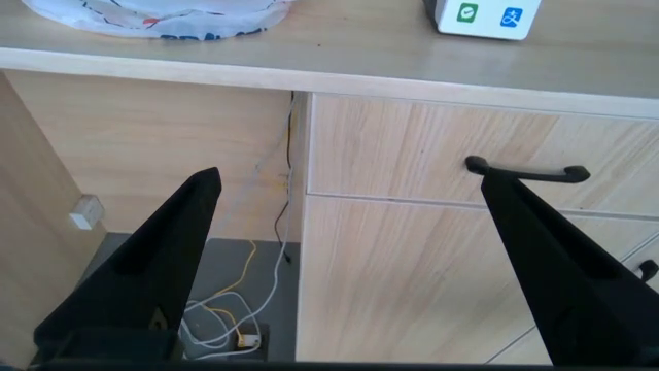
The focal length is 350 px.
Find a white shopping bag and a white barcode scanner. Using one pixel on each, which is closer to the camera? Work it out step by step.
White shopping bag: pixel (165, 15), depth ~ 29.4 cm
White barcode scanner: pixel (484, 17), depth ~ 34.7 cm
Compare the depths: 29.4 < 34.7
Answer: white shopping bag
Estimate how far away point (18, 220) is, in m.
0.892
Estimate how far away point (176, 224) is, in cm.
9.7
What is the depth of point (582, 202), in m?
0.397
